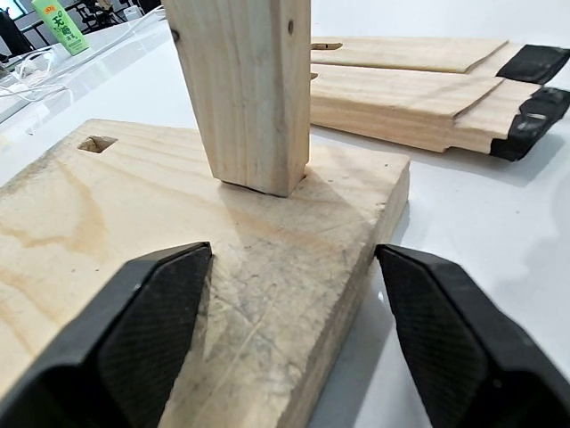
Tell me if the surface at <161, 232> is nearer to the camera than 2 inches. -> No.
Tell me if the surface at <530, 258> is nearer to the camera than 2 inches. -> No.
Tell me if the surface at <292, 111> is nearer to the camera than 2 inches. -> No.
Tell me if the surface at <134, 314> is nearer to the camera than 1.8 inches. -> No.
Tell me if the surface at <290, 261> is nearer to the camera than 7 inches. -> Yes.
Tell me if the surface at <245, 327> is nearer to the camera than 1 inch. -> No.
Camera distance of the surface at <208, 241> (inches)? Round it. -> 4 inches.
How much distance lies between the surface at <161, 232> and the surface at <530, 258>, point to point (inches)? Round it. -> 6 inches.
